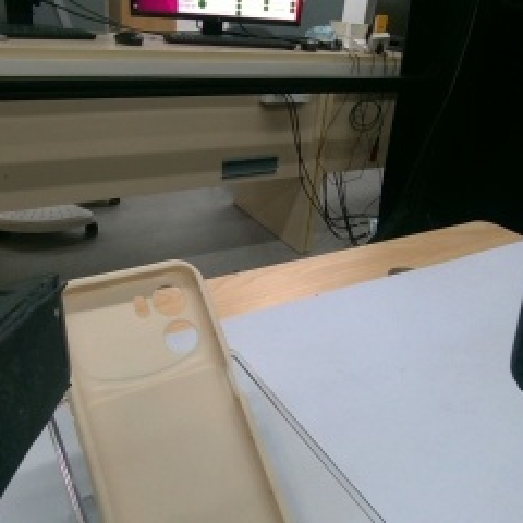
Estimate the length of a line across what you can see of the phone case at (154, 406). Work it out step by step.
True span ≈ 7.9 cm
Endpoints: (77, 427), (235, 385)
Span in the image = √((235 − 77)² + (427 − 385)²) = 163 px
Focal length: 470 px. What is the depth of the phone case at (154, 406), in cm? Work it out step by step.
Depth = focal length × true span / span in the image = 470 × 7.9 / 163 = 22.8 cm
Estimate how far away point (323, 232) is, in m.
1.894
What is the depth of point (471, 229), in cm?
67.1
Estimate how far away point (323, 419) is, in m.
0.317
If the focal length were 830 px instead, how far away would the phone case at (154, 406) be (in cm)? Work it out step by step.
Depth = focal length × true span / span in the image = 830 × 7.9 / 163 = 40.2 cm
